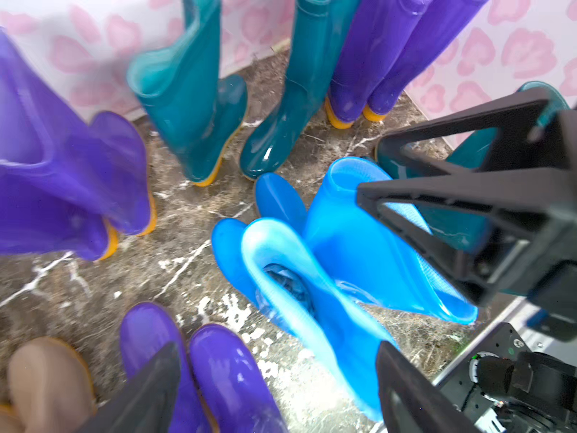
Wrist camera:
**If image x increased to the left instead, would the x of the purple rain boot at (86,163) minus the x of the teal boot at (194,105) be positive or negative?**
positive

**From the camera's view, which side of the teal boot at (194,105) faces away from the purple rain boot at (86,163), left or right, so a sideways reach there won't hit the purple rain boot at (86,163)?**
right

